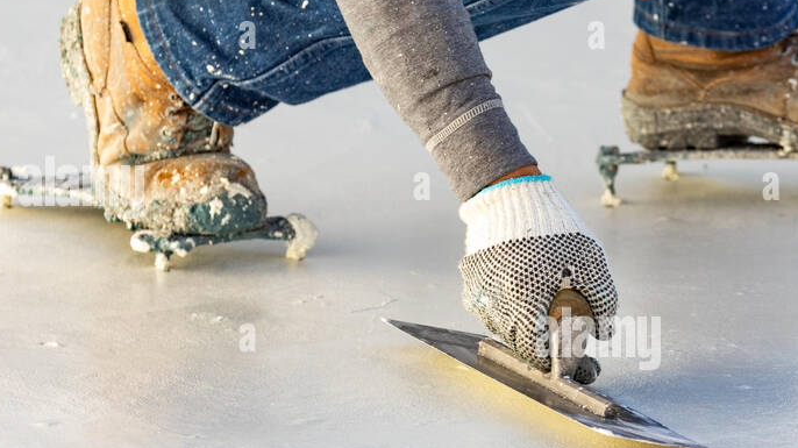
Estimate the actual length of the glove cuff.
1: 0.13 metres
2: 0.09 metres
2
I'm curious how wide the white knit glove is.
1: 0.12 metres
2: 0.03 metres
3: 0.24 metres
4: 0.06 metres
1
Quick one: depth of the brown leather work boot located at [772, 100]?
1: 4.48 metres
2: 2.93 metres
2
